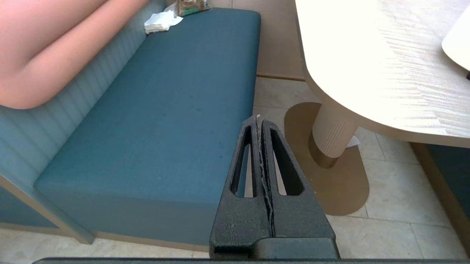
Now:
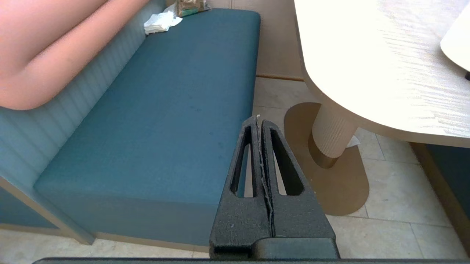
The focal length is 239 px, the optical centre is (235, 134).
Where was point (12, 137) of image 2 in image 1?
[12, 136]
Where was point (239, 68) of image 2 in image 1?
[239, 67]
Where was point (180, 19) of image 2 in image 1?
[181, 18]
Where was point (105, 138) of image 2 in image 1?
[105, 138]
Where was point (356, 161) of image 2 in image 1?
[356, 161]
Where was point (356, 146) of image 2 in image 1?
[356, 146]
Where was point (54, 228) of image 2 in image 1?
[54, 227]
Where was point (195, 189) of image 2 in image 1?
[195, 188]
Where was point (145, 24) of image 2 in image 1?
[145, 23]
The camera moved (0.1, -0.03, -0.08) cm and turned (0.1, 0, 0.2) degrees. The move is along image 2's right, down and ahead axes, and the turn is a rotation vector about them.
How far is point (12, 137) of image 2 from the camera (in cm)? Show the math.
Match in image 1: (12, 136)
Lens distortion: small
Without the rotation = (12, 136) rotated by (-0.1, 0, -0.2) degrees = (12, 137)
Shift in x = 12 − 12 = 0 px, too small to triangulate
Depth by eye ≈ 49.3 cm
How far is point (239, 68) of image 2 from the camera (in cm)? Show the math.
Match in image 1: (239, 67)
Lens distortion: small
Without the rotation = (239, 67) rotated by (-0.1, 0, -0.2) degrees = (239, 67)
Shift in y = 67 − 68 = -1 px, too small to triangulate
Depth by eye ≈ 91.6 cm
